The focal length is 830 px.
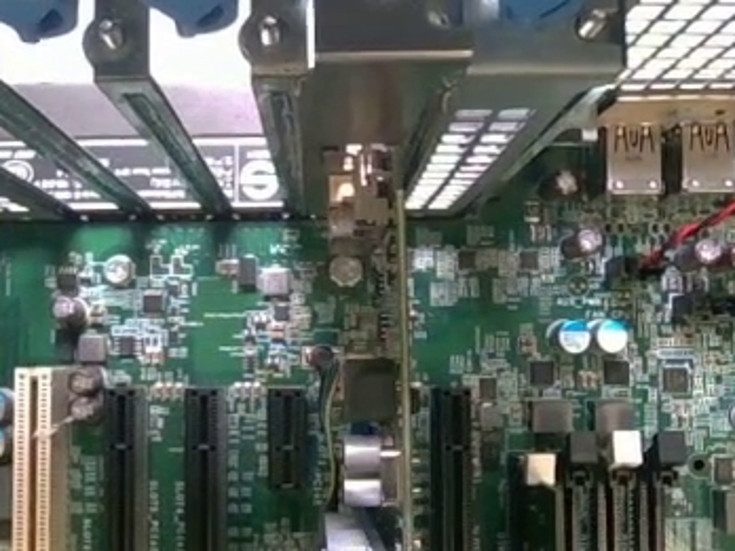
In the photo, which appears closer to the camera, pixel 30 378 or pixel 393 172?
pixel 393 172

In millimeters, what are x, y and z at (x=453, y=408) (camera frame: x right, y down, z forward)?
(21, 33, 209)

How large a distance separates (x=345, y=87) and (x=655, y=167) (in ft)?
0.383

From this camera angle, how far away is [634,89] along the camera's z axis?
7.25 inches

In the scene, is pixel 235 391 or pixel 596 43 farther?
pixel 235 391

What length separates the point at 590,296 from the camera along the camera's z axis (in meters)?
0.217

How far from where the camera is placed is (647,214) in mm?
218

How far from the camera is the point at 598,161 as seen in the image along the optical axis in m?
0.208

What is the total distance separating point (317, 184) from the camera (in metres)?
0.174

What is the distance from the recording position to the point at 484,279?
0.710ft

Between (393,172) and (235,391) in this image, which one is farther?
(235,391)

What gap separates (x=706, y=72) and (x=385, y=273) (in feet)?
0.273

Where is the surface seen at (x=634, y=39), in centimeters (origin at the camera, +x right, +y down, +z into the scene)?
(4.8, -4.2, 15.5)

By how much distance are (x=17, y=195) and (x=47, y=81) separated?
8.0 cm

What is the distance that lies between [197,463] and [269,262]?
0.054 meters

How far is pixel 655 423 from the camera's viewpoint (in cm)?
21.5

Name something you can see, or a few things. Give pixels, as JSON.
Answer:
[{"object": "gpu", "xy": [372, 446]}]

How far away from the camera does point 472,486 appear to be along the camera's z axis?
0.683 feet
